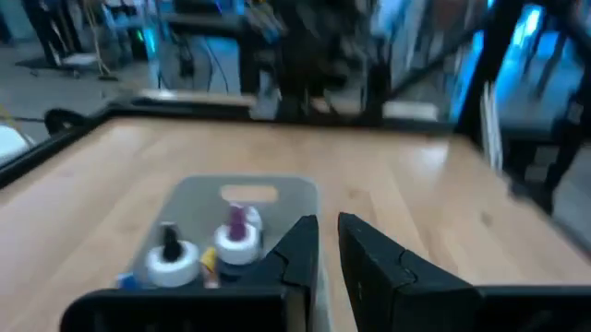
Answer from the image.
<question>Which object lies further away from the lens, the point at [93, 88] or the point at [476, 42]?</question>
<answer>point at [93, 88]</answer>
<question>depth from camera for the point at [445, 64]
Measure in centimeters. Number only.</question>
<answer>56</answer>
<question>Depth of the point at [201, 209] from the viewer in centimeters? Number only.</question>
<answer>31</answer>
